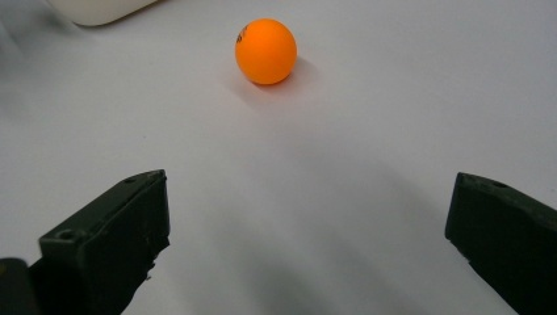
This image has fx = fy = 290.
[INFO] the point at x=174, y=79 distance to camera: 8 inches
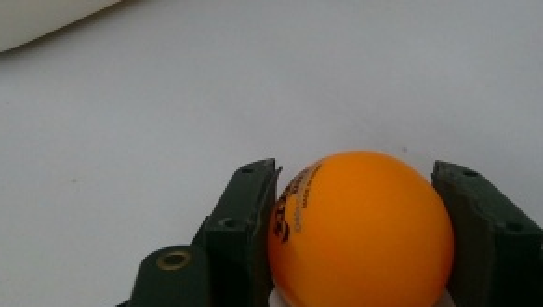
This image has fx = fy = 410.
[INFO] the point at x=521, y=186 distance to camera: 4 inches
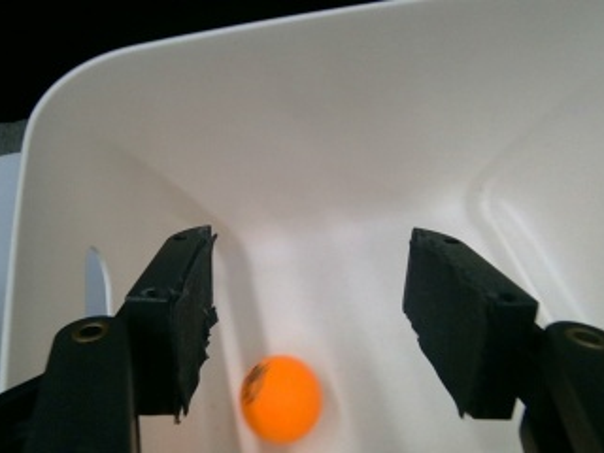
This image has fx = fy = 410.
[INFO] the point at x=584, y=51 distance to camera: 8 inches
